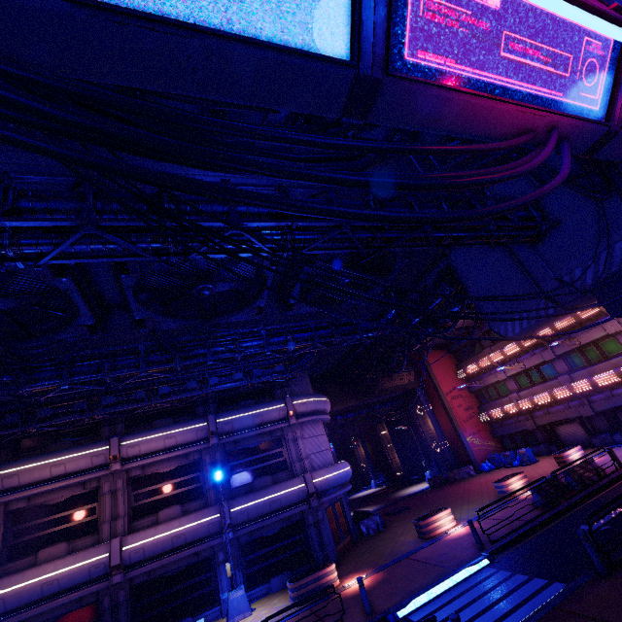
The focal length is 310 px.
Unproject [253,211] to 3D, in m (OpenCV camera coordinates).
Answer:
(-1.27, -2.19, 6.84)

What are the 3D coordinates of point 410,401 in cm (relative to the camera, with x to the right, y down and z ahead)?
(1147, 1046, 3581)

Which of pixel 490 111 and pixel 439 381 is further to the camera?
pixel 439 381

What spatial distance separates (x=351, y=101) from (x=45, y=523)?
2171cm

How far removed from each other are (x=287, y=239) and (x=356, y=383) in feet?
85.5

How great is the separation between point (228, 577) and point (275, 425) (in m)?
7.64

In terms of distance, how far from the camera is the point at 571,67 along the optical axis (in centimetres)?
468

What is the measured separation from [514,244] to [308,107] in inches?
404

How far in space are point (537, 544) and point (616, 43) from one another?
15721 millimetres

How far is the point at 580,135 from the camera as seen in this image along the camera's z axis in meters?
5.21

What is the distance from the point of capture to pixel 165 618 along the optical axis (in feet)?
47.9

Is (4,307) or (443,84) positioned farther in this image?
(4,307)

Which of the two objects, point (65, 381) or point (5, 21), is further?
point (65, 381)

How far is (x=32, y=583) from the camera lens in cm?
1312

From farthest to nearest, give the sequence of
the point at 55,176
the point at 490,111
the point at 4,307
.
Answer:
the point at 4,307 > the point at 55,176 > the point at 490,111

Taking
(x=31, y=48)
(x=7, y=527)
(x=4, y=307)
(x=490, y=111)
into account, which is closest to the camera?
(x=31, y=48)

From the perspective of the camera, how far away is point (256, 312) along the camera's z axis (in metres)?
13.7

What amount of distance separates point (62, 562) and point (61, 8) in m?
19.8

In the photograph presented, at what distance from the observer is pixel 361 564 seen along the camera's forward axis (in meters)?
15.9

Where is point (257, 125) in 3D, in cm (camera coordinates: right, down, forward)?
(-80, -276, 464)

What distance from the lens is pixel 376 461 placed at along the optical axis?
45031 millimetres

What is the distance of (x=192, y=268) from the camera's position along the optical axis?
1083 cm

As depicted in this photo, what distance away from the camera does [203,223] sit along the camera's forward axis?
6008mm
